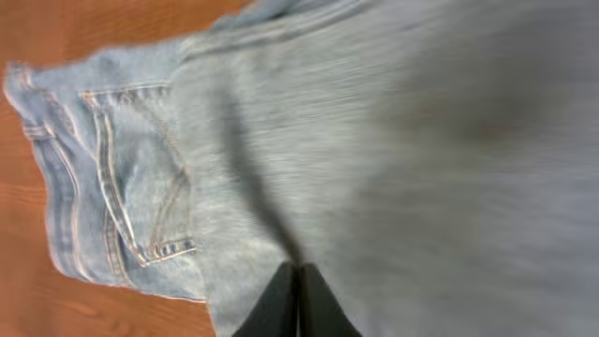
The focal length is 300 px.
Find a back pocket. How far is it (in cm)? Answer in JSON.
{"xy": [142, 173], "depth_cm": 23.6}
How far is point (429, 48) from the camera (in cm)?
15.0
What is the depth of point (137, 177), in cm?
23.8
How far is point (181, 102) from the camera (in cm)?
21.3
